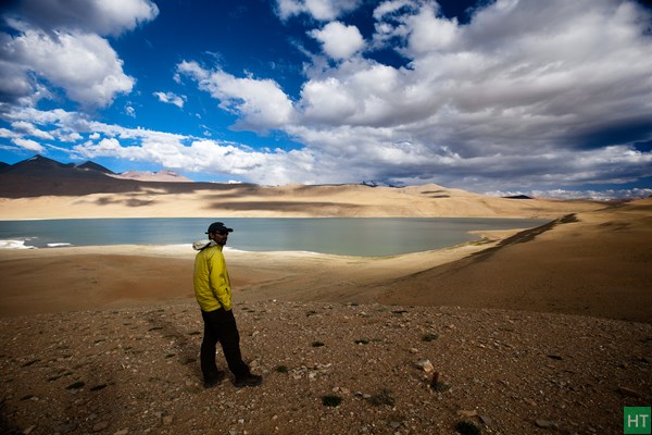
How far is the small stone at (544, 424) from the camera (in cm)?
404.3
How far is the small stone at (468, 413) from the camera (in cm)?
430.5
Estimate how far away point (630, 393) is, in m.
4.49
